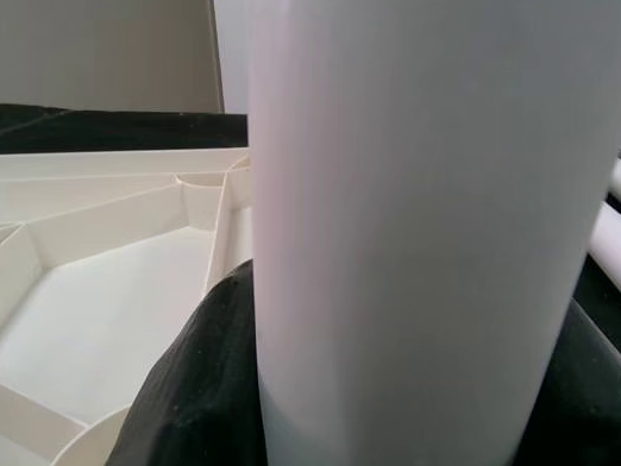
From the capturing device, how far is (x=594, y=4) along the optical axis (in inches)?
1.71

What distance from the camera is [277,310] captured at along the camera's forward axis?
55 mm

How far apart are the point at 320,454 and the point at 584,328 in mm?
38

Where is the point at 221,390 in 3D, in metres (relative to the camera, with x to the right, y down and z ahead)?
(-0.010, 0.018, 0.057)

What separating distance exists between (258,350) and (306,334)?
10 mm

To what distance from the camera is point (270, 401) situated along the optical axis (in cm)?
6.1

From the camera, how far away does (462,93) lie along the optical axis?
0.04 metres

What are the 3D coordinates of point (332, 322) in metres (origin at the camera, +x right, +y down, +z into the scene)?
(0.002, 0.010, 0.053)

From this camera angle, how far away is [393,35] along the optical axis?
0.144 ft

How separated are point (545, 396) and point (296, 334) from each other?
3.0cm

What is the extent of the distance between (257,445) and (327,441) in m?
0.01

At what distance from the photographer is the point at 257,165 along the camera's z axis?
0.188 feet

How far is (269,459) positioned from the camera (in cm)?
6.5

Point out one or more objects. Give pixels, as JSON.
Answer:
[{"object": "leg", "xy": [427, 207]}]

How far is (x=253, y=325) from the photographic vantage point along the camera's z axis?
66 millimetres
